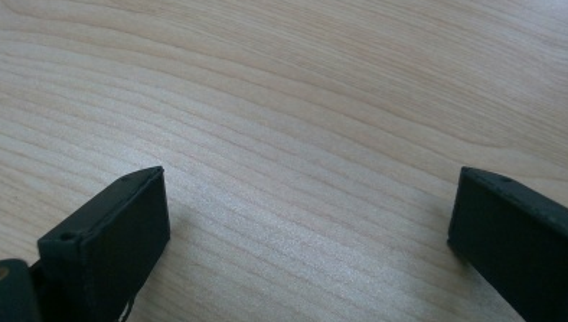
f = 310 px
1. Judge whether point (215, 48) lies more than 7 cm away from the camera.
Yes.
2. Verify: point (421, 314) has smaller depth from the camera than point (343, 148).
Yes.
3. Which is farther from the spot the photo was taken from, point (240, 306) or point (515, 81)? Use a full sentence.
Given point (240, 306) and point (515, 81), the farther one from the lens is point (515, 81).
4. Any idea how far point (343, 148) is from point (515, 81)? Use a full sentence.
The distance separating point (343, 148) and point (515, 81) is roughly 8.0 cm.
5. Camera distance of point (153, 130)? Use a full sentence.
Along the camera's viewing axis, point (153, 130) is 11.6 cm out.
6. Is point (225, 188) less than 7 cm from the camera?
No.
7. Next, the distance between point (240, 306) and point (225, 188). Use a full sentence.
As the crow flies, point (240, 306) to point (225, 188) is 3.7 cm.
